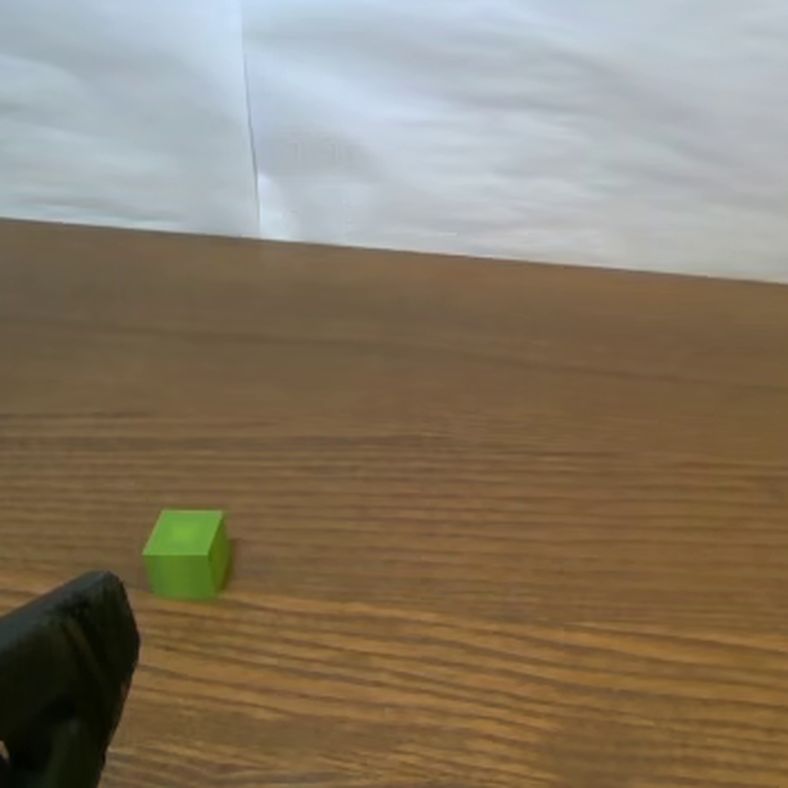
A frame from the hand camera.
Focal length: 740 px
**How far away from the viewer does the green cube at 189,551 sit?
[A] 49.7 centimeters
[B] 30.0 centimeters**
B

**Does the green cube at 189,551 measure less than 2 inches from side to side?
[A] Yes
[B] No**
A

